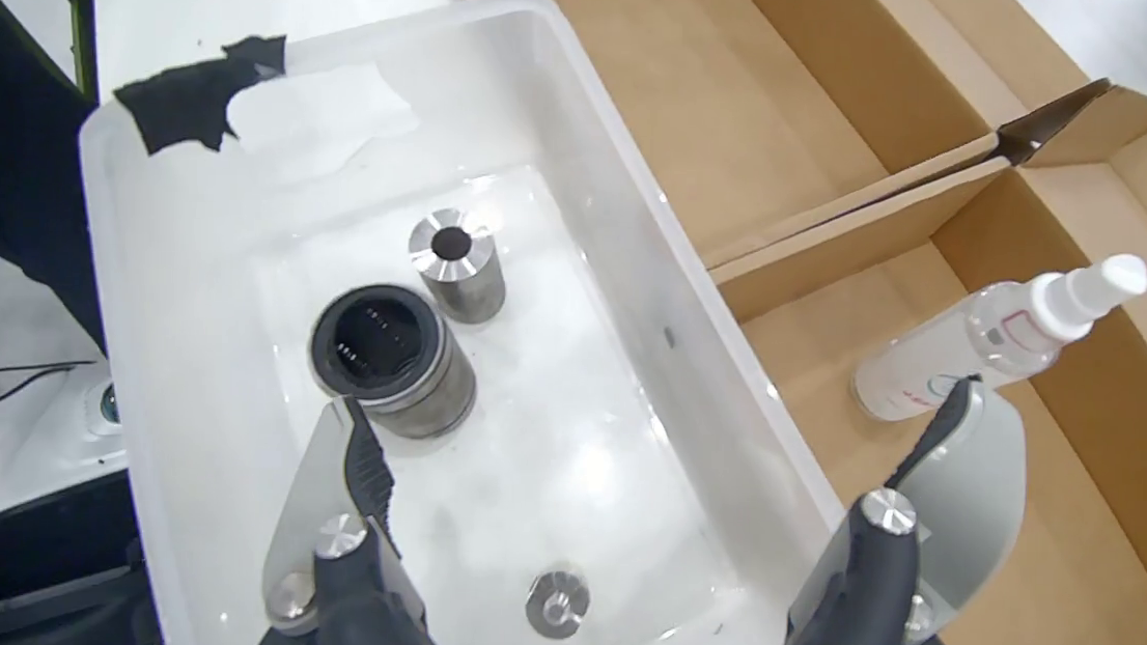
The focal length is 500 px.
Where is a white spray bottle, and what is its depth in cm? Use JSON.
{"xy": [985, 342], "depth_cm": 18.6}
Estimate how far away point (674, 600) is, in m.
0.230
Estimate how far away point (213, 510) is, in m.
0.178
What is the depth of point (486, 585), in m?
0.224
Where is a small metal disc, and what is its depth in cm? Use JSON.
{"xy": [556, 606], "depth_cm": 18.2}
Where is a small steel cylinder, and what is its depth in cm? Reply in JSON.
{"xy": [457, 267], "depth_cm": 21.7}
